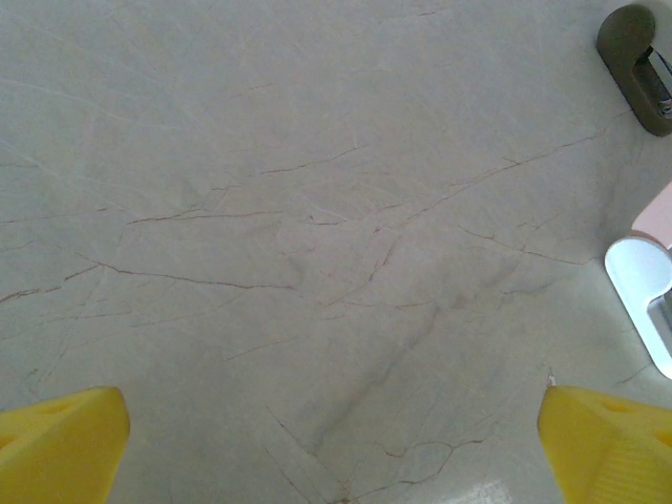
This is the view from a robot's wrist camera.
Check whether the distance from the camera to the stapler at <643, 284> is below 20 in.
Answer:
Yes
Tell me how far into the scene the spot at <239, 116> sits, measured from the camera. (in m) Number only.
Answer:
0.148
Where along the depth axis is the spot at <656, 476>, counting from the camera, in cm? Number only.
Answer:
6.2
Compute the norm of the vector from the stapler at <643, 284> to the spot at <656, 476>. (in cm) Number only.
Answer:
12.9
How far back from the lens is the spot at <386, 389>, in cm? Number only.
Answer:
13.8
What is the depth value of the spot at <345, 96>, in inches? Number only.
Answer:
6.4
